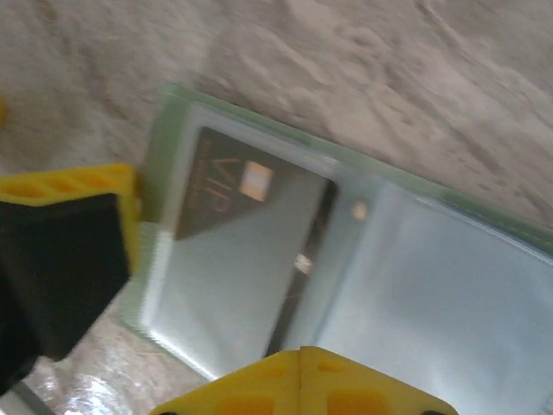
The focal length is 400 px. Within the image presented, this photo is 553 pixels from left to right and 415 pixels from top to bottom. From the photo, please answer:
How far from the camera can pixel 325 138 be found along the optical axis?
125mm

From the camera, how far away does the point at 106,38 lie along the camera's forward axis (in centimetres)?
16.0

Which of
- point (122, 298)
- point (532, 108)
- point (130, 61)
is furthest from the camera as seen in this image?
point (122, 298)

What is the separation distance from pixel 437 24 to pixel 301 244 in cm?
7.6

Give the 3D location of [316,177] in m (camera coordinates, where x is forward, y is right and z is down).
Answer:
(0.126, 0.013, -0.009)

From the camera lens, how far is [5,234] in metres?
0.097

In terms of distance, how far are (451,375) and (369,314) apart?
30 mm

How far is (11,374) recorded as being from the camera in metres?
0.122

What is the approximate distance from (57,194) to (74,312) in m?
0.037

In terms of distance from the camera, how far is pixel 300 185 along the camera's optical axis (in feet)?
0.420

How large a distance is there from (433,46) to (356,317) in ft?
0.274

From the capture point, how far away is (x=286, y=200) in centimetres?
13.0

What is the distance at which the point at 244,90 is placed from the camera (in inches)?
5.34

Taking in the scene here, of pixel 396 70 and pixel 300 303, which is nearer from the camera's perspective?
pixel 396 70

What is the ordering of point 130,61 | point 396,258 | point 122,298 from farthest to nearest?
1. point 122,298
2. point 130,61
3. point 396,258

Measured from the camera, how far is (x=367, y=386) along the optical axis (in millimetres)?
70

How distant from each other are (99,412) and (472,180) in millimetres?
202

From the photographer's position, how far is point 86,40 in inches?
6.52

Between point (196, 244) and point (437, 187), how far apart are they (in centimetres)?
8.7

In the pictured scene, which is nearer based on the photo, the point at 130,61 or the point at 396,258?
the point at 396,258

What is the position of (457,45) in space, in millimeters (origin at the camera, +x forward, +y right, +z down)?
(104, 49, -44)

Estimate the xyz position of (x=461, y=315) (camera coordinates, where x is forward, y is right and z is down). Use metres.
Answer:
(0.111, 0.054, 0.031)

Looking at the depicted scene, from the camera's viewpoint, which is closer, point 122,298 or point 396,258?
point 396,258
